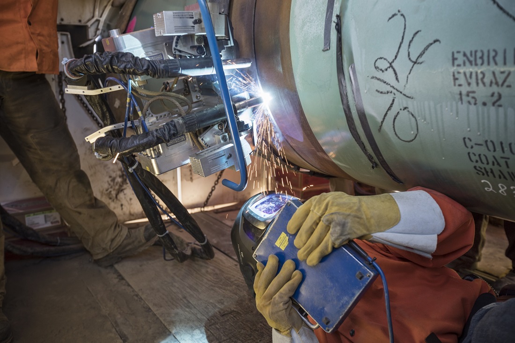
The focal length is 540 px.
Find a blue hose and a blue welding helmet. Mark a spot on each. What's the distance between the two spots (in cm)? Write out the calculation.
Blue hose: pixel (133, 101), depth ≈ 140.7 cm
Blue welding helmet: pixel (254, 229), depth ≈ 141.2 cm
Difference in the image plane ≈ 45.9 cm
Depth difference = 141.2 - 140.7 = 0.5 cm
Total distance = sqrt(difference in the image plane^2 + depth difference^2) = sqrt(45.9^2 + 0.5^2) = 45.9 cm
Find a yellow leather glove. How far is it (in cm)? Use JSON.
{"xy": [339, 221], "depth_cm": 101.4}
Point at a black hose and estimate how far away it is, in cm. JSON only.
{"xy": [143, 65], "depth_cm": 120.8}
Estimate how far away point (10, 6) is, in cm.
163.1
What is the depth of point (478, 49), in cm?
85.7
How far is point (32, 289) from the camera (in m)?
1.83
